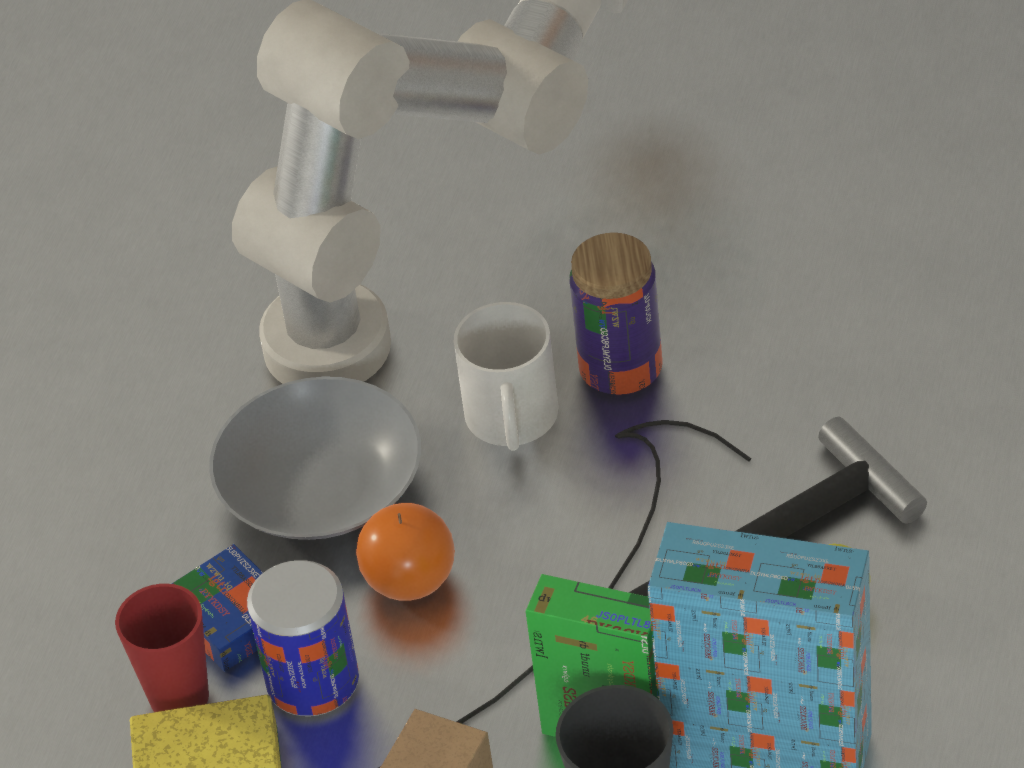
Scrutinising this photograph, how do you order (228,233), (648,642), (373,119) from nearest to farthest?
1. (648,642)
2. (373,119)
3. (228,233)

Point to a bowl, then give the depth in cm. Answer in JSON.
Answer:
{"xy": [315, 457], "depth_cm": 279.6}

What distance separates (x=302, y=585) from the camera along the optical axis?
256.5cm

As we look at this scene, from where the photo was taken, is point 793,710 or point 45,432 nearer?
point 793,710

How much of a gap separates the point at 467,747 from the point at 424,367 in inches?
18.64

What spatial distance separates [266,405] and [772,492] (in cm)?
43.1

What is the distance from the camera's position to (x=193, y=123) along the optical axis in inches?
121.88

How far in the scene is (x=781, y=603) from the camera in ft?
7.78

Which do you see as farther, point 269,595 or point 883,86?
point 883,86

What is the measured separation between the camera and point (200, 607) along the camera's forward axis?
2.57m

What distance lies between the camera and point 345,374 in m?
2.83

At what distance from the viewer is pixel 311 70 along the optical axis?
105.01 inches

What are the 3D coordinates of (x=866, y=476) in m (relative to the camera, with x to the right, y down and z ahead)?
(0.287, 0.075, 2.706)

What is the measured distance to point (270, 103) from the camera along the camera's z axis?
3.10m

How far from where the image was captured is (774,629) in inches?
94.14

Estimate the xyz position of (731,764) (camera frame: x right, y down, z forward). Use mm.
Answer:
(166, 288, 2527)

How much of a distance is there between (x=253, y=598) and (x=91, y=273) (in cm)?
52.0

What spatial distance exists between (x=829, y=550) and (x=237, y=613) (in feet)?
1.70
